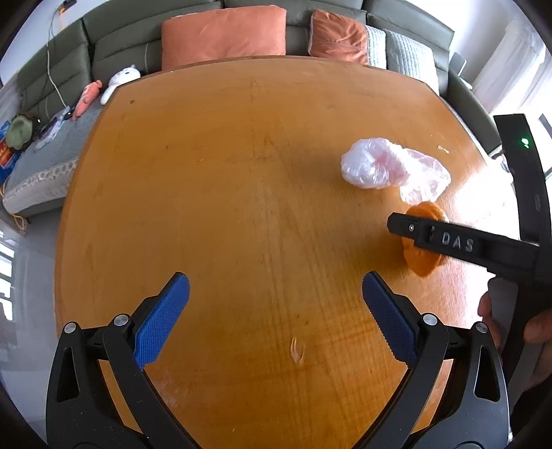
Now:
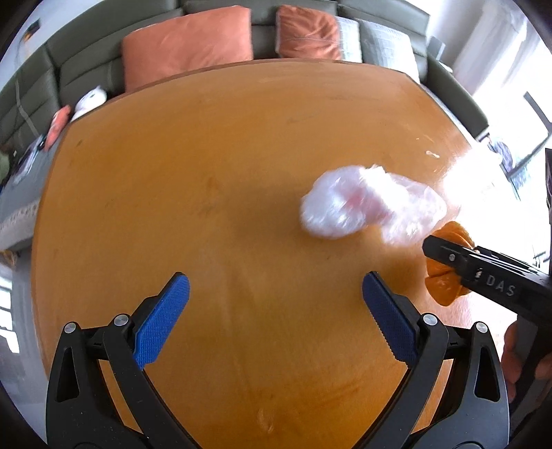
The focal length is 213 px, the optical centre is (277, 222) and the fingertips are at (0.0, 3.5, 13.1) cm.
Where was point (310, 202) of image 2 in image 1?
[348, 158]
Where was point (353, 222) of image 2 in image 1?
[380, 176]
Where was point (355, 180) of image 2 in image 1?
[382, 146]
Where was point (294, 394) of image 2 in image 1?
[326, 321]
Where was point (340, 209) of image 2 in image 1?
[371, 164]
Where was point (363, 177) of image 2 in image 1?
[388, 145]
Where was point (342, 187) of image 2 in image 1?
[372, 149]
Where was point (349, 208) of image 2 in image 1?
[377, 165]
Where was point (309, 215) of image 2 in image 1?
[347, 167]
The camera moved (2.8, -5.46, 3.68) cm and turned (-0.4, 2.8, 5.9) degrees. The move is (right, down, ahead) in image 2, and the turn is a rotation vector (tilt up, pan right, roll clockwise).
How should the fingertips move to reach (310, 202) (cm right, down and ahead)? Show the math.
Match in image 1: (348, 158)
Lens distortion: too large to triangulate
Depth by eye ≈ 16.0 cm
Right of the camera = (x - centre x) · depth / focal length = (310 - 277) · 16.0 / 213 = 2.5 cm
Down from the camera = (y - centre y) · depth / focal length = (202 - 222) · 16.0 / 213 = -1.5 cm
From the fingertips = (right, down, depth) - fingertips = (2.5, -1.5, 16.0) - (0.0, 3.5, 13.1) = (2.5, -5.0, 2.9) cm
Is that point where the fingertips would close? no
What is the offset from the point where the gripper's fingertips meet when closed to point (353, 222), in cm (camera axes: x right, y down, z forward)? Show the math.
Match in image 1: (380, 176)
Lens distortion: too large to triangulate
Depth by eye ≈ 15.7 cm
Right of the camera ≈ 5.9 cm
Down from the camera ≈ 0.0 cm
From the fingertips = (right, down, depth) - fingertips = (5.9, 0.0, 15.7) - (0.0, 3.5, 13.1) = (5.9, -3.5, 2.6) cm
Is that point where the fingertips would close? no
